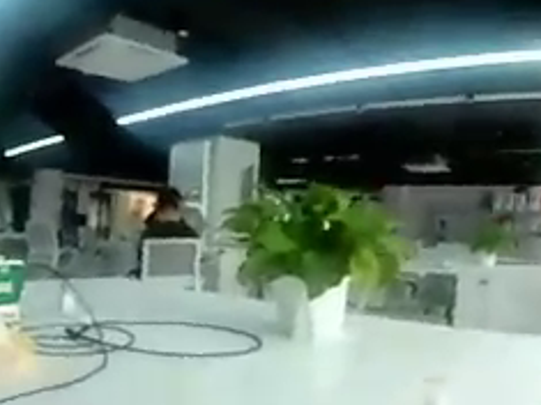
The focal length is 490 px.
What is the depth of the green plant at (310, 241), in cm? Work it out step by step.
True size ≈ 28.9 cm
Edge pixels: (246, 251), (394, 229)
Size in pixels = √((394 − 246)² + (251 − 229)²) = 150 px
Distance from the camera = focal length × true size / size in pixels = 490 × 28.9 / 150 = 94.4 cm
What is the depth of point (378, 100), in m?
4.68
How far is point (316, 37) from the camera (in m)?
3.56
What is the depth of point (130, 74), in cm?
419.5
